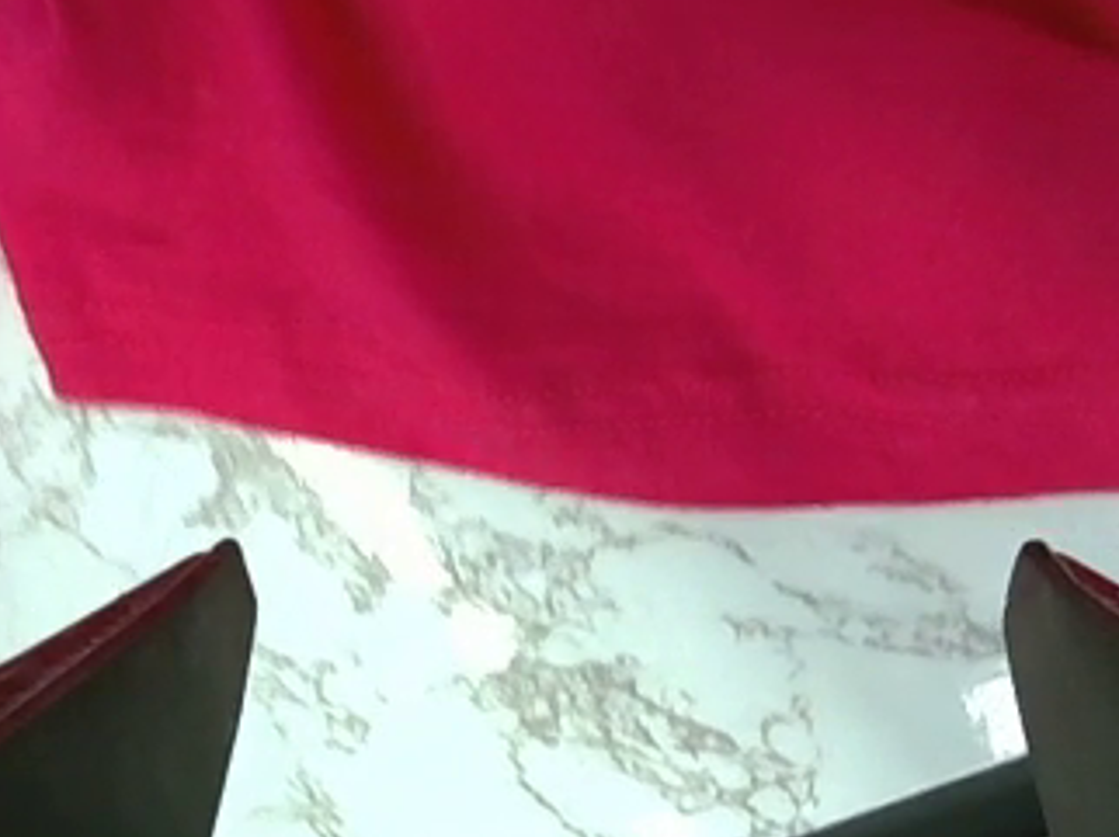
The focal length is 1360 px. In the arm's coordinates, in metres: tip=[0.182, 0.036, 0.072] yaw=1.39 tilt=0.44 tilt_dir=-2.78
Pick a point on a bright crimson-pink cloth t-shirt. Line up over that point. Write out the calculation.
Bright crimson-pink cloth t-shirt: at (519, 15)
Spot straight below the gripper: (723, 337)
Offset right in the image ≈ -0.028 m
Offset up in the image ≈ 0.047 m
Image right, in the arm's axes = (cos(yaw), sin(yaw)) = (cos(1.39), sin(1.39)) = (0.180, 0.984)
Image up, in the arm's axes = (-sin(yaw), cos(yaw)) = (-0.984, 0.180)
Move = offset right * image right + offset up * image up = -0.028 * (0.180, 0.984) + 0.047 * (-0.984, 0.180) = (-0.051, -0.019) m
Target = tip + move = (0.182, 0.036) + (-0.051, -0.019) = (0.131, 0.017) m
Distance to move = sqrt((-0.051)^2 + (-0.019)^2) = 0.054 m
Lined up already (within 0.02 m)? 0.054 >= 0.02, so no
